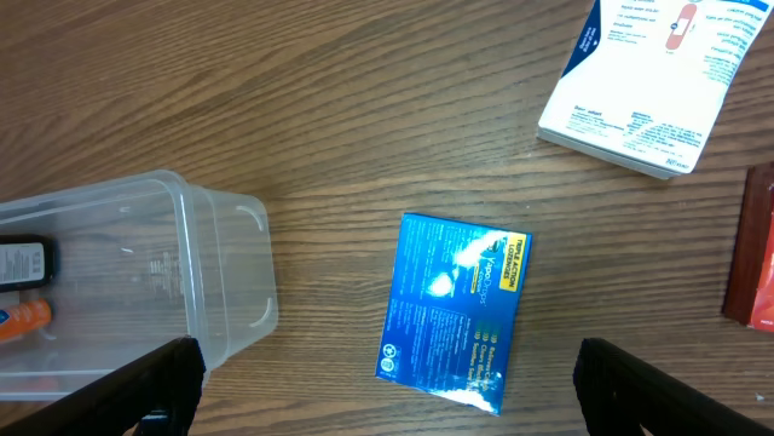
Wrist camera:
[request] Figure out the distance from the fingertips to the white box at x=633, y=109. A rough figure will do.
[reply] 8 in
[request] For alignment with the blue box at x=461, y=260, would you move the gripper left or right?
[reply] Right
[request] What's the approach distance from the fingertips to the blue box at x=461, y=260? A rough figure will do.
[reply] 5 in
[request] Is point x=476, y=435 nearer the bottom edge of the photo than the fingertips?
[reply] Yes
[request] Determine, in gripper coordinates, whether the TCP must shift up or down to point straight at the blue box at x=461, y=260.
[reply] Down
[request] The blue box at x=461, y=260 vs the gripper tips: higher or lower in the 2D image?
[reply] Higher
